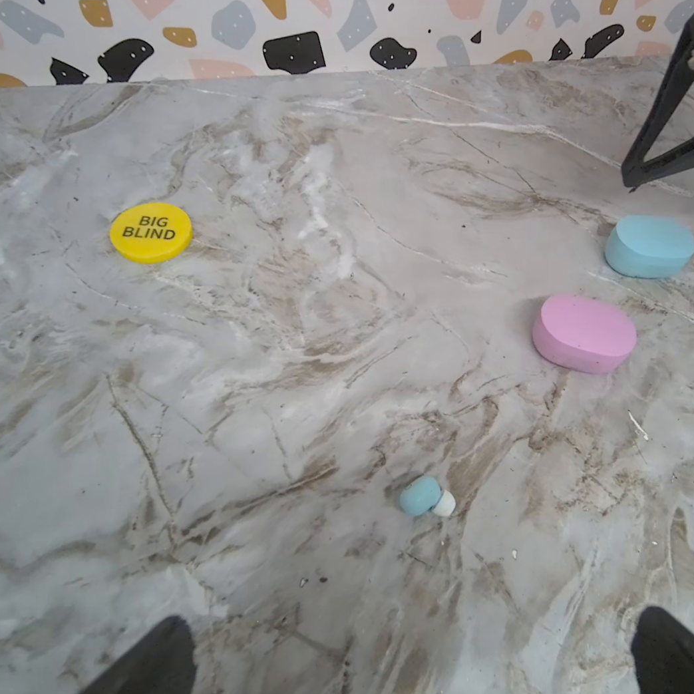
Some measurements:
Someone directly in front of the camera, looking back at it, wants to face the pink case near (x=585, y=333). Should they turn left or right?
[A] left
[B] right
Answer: A
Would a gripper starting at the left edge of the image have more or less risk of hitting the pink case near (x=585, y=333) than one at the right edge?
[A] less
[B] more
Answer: A
